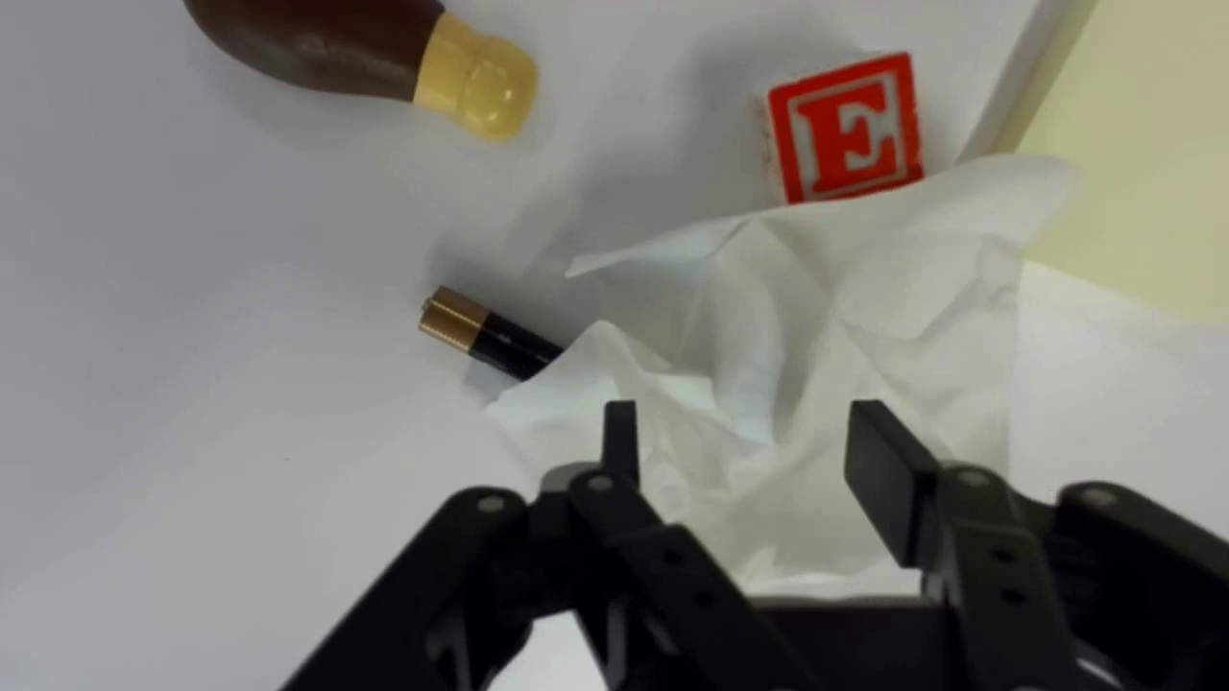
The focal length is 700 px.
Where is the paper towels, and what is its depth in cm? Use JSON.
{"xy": [807, 345], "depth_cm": 17.0}
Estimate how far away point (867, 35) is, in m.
0.169
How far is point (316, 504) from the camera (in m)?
0.232
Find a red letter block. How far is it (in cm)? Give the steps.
Position in the image: (847, 129)
Edge pixels: (774, 145), (917, 116)
Span in pixels = √((917 − 774)² + (145 − 116)²) = 146 px
Real span ≈ 3.0 cm
Distance = focal length × real span ÷ span in pixels = 700 × 3.0 ÷ 146 = 14.4 cm
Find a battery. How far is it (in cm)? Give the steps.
Position in the image: (491, 333)
Edge pixels: (424, 303), (544, 367)
Span in pixels = √((544 − 424)² + (367 − 303)²) = 136 px
Real span ≈ 3.7 cm
Distance = focal length × real span ÷ span in pixels = 700 × 3.7 ÷ 136 = 19.0 cm
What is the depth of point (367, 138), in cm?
18.3
